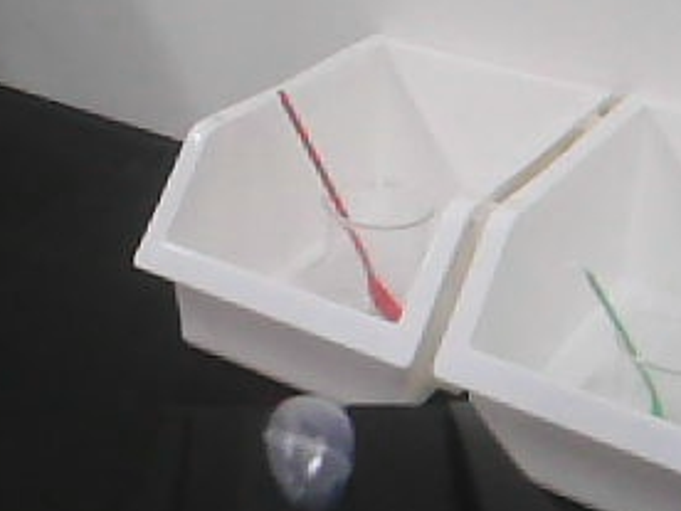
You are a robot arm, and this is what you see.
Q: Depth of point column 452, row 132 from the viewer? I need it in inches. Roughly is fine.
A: 28 in
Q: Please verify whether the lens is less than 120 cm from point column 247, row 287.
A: yes
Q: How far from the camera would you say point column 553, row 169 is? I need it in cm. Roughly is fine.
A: 57 cm
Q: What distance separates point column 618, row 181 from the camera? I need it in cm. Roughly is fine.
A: 64 cm
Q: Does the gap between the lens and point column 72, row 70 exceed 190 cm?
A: no
